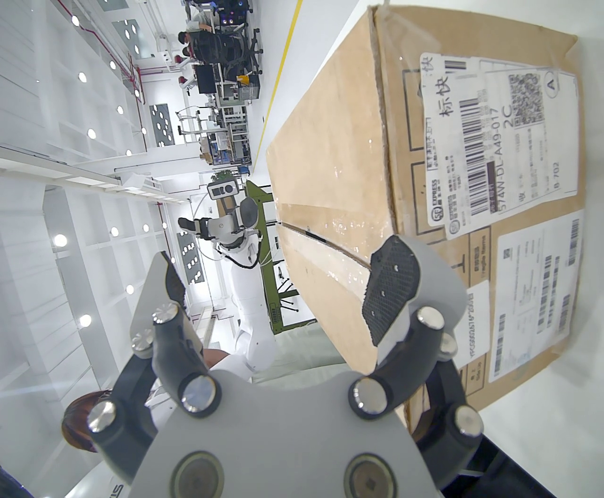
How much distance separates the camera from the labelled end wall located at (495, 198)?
approximately 0.11 metres

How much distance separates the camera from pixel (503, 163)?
approximately 0.11 metres

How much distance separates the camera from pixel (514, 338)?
approximately 0.13 metres

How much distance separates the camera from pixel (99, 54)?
approximately 4.56 metres

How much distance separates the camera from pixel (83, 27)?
approximately 4.00 metres

